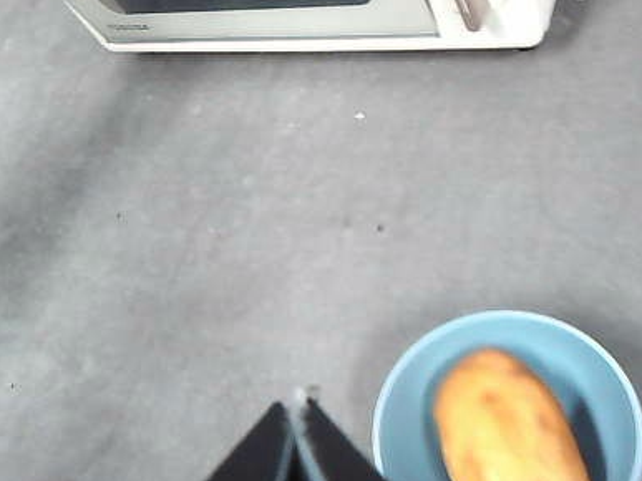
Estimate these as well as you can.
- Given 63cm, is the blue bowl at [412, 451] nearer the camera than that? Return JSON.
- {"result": true}
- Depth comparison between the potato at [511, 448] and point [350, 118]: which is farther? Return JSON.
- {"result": "point [350, 118]"}
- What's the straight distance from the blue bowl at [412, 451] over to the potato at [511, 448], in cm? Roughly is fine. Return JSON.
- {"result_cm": 6}
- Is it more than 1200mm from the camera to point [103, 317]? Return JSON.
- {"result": false}
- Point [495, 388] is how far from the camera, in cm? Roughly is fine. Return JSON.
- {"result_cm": 36}
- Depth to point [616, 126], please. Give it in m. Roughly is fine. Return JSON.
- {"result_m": 0.46}
